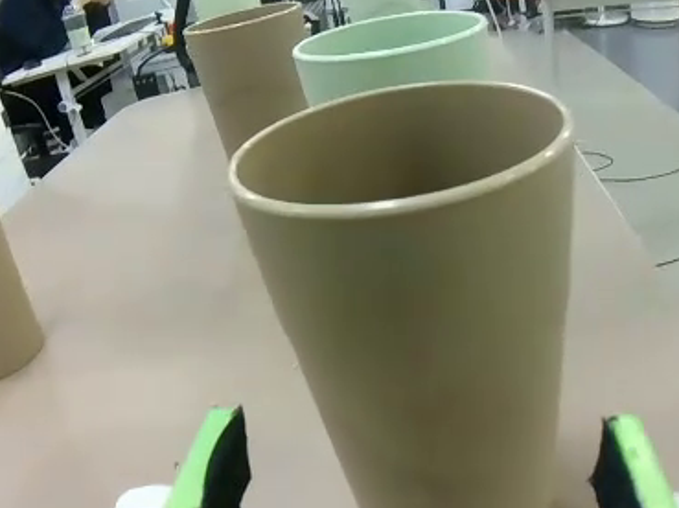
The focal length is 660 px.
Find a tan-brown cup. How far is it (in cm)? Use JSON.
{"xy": [405, 210], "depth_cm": 12.5}
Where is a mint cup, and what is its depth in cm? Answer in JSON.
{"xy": [435, 45], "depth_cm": 24.9}
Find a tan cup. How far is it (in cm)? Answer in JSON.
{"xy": [241, 52], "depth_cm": 42.0}
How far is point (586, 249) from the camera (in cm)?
39.7
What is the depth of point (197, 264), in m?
0.469
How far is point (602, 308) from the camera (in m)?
0.339
